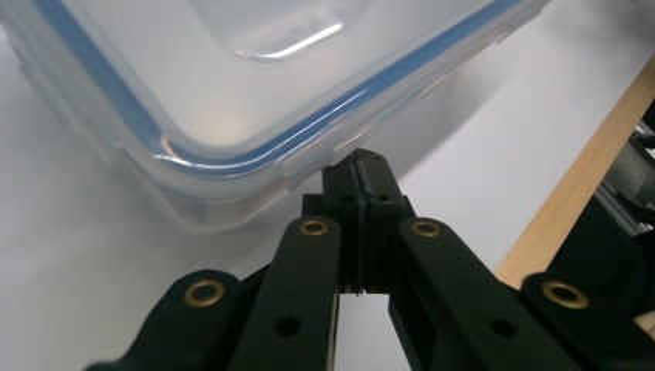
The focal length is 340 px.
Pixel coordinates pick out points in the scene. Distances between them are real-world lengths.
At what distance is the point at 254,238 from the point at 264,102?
64 mm

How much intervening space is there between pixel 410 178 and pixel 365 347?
7.7 centimetres

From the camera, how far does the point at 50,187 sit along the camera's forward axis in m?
0.113

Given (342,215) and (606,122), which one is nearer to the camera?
(342,215)

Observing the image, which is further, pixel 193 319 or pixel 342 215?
pixel 342 215

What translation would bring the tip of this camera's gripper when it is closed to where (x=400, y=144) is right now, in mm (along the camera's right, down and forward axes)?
(32, -16, 59)

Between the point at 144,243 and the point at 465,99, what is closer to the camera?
the point at 144,243

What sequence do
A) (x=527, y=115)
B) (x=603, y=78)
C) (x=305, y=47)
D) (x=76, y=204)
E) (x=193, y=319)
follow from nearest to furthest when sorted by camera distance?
(x=193, y=319)
(x=76, y=204)
(x=305, y=47)
(x=527, y=115)
(x=603, y=78)

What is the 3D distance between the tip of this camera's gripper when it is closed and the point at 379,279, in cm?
3.7

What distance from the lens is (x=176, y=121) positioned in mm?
133

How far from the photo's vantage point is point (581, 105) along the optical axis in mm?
229

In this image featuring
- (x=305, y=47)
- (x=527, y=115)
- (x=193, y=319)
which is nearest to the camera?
(x=193, y=319)

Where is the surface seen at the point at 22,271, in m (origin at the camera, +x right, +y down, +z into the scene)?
(-0.094, 0.026, 0.102)

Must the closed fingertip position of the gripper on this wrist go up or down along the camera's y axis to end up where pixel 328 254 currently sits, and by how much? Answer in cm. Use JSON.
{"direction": "down", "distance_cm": 1.9}

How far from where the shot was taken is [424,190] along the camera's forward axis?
0.161 m

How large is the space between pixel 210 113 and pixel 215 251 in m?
0.061

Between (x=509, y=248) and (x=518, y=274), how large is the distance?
0.076 ft

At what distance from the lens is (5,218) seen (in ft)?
0.346

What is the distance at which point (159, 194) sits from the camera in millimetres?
123

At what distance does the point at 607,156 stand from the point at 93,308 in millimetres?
318

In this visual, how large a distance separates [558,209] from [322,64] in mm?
170

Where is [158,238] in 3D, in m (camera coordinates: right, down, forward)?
(-0.060, 0.019, 0.118)

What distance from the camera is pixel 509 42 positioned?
22.6 cm

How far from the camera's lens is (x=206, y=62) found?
0.152 meters

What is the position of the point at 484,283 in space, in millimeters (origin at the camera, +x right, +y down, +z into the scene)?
(28, 18, 60)

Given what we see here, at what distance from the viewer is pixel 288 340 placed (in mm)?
50

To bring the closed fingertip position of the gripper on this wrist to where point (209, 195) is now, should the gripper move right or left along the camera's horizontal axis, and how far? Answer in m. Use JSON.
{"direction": "left", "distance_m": 0.032}
